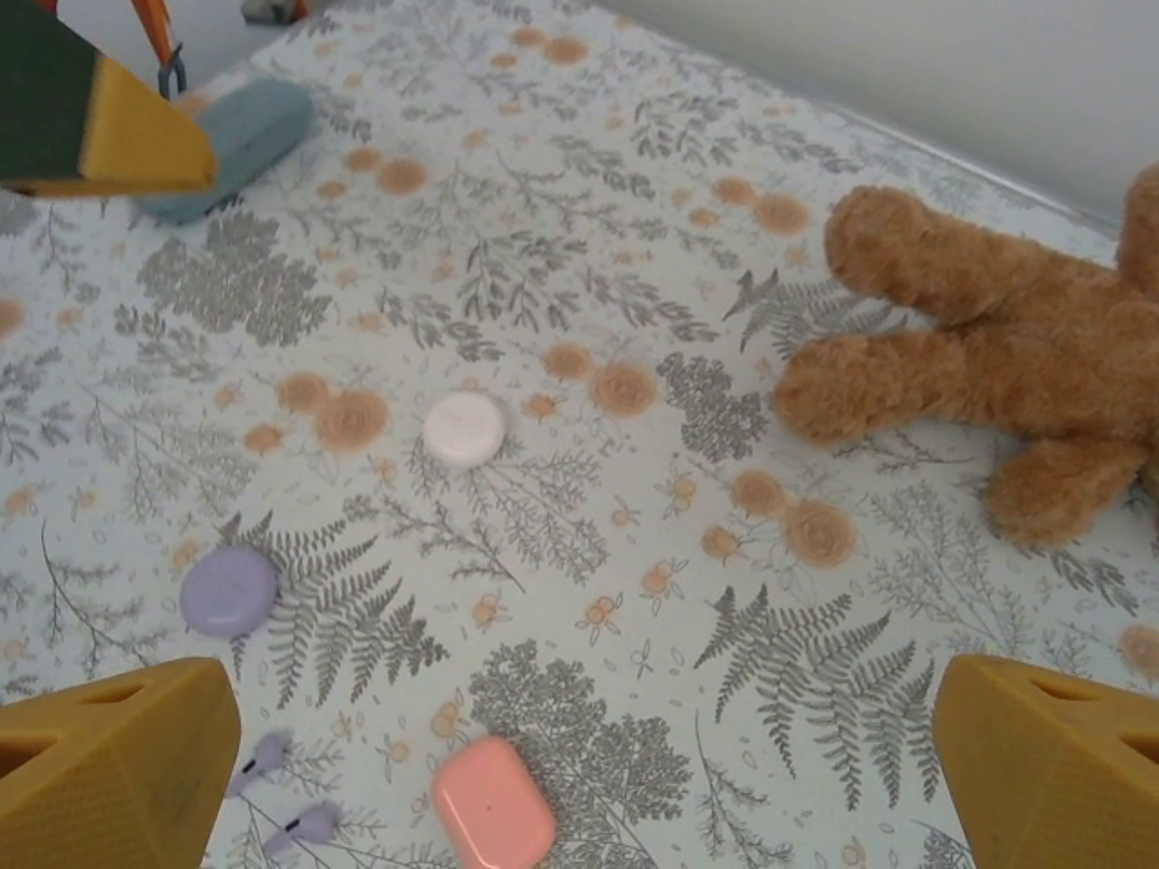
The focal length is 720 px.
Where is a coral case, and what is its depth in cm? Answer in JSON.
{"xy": [493, 802], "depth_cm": 32.7}
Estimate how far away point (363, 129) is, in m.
0.591
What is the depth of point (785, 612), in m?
0.385
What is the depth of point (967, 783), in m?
0.088
